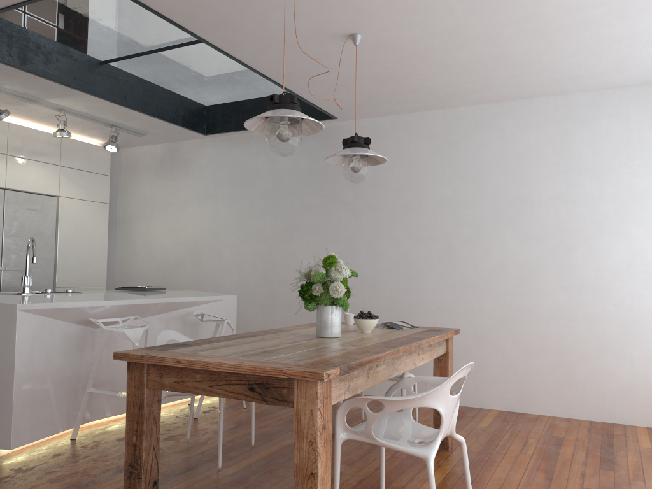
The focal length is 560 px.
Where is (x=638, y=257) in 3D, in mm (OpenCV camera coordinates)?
(2289, 96, 4138)

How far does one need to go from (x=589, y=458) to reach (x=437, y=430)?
142 centimetres

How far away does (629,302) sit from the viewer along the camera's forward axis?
163 inches

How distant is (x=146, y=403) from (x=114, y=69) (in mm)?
3445

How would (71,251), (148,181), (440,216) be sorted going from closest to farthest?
(440,216)
(71,251)
(148,181)

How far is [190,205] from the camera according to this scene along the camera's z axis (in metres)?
6.06

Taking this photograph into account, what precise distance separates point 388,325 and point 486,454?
959 mm

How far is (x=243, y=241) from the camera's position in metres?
5.72

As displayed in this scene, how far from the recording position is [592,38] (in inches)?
134

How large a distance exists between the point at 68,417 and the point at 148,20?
271 cm

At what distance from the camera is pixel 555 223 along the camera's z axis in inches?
173

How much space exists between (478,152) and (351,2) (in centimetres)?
212

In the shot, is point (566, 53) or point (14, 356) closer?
point (14, 356)

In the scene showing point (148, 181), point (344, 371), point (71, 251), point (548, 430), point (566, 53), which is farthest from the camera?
point (148, 181)

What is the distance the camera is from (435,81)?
13.8 ft

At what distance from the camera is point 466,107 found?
4.77m

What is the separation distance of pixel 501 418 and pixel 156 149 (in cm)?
450

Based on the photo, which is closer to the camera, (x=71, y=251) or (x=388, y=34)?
(x=388, y=34)

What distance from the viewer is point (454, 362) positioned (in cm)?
470

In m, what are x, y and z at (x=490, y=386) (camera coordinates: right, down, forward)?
(1.33, 1.14, 4.56)

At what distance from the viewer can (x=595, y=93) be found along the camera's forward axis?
433 cm

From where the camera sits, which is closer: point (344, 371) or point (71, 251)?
point (344, 371)

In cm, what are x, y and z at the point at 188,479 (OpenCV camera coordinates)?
(-71, 121, 290)
